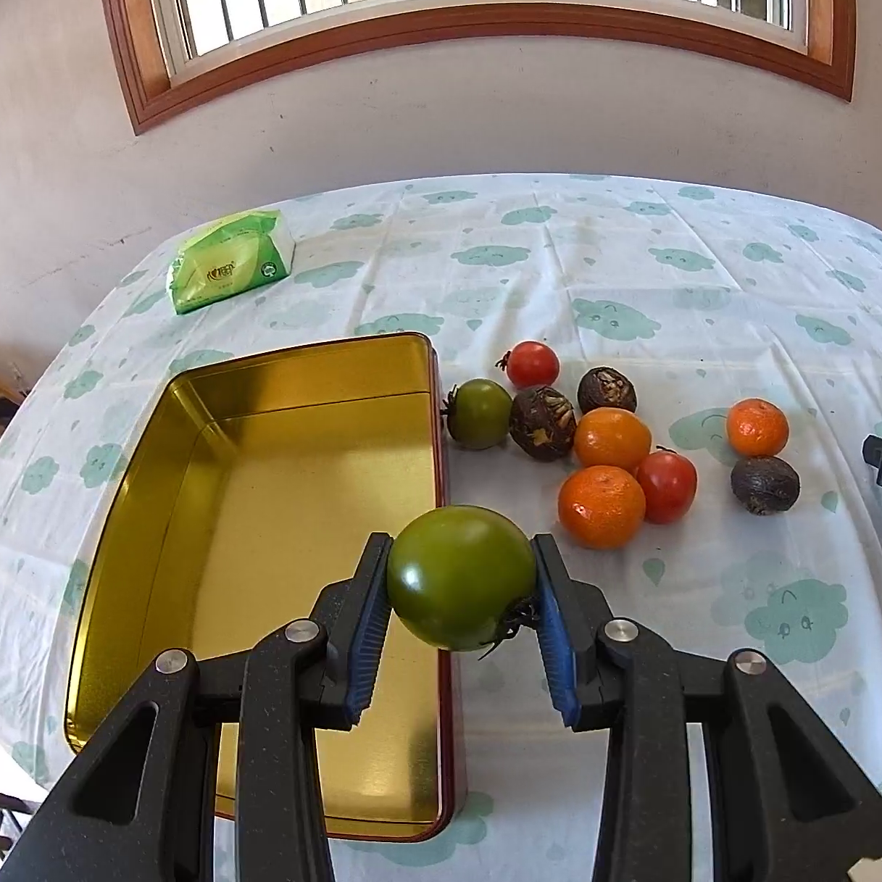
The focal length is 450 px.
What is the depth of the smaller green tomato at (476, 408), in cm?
23.8
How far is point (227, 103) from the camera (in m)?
0.615
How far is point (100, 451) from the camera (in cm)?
27.8
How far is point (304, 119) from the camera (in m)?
0.659
